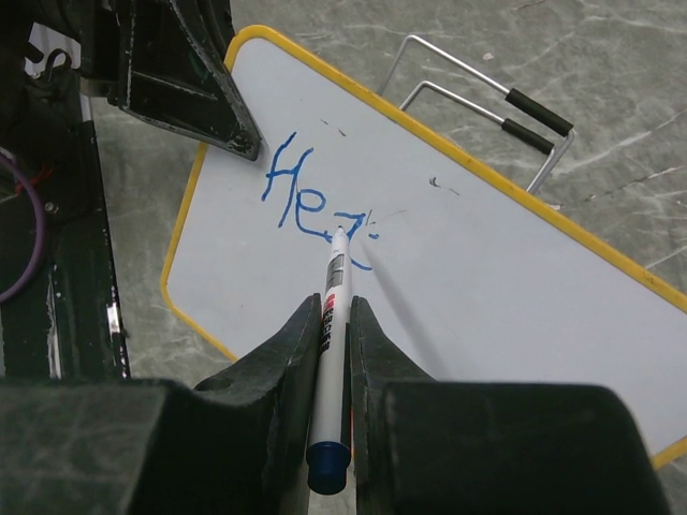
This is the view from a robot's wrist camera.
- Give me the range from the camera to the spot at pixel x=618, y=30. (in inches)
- 16.9 inches
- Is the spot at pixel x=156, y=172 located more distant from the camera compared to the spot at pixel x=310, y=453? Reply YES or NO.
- YES
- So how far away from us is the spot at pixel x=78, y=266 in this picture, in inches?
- 16.8 inches
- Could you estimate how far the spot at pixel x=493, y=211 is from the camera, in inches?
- 7.8 inches
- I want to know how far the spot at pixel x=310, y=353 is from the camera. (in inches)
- 4.2 inches
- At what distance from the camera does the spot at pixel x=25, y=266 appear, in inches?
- 16.9 inches
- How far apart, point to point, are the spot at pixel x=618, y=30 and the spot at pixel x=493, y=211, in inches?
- 14.8 inches
